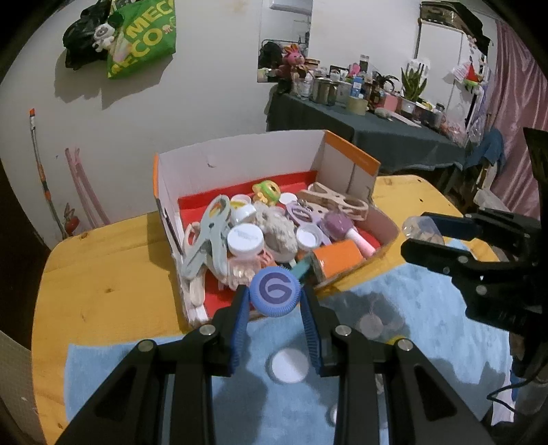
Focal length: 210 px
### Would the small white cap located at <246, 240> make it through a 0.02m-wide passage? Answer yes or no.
no

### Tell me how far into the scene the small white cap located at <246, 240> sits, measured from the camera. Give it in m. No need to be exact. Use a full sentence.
Looking through the camera, the small white cap located at <246, 240> is about 0.22m away.

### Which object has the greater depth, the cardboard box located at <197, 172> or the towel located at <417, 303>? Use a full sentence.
Between the towel located at <417, 303> and the cardboard box located at <197, 172>, the one that lies farther from the camera is the cardboard box.

